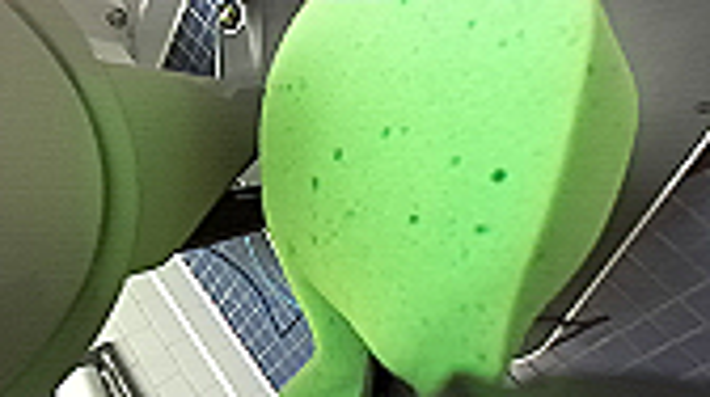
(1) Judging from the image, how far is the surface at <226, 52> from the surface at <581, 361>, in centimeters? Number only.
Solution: 81.8
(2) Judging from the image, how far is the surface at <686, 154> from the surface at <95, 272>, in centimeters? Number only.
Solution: 42.3
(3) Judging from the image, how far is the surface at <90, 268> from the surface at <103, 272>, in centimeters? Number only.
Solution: 0.4
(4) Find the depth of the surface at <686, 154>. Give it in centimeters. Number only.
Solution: 31.4
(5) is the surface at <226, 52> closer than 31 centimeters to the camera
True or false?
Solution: False
